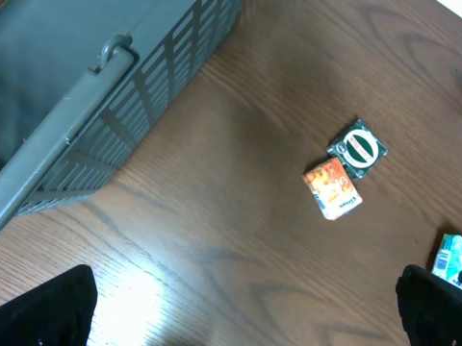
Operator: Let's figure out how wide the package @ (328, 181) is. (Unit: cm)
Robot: 5.4
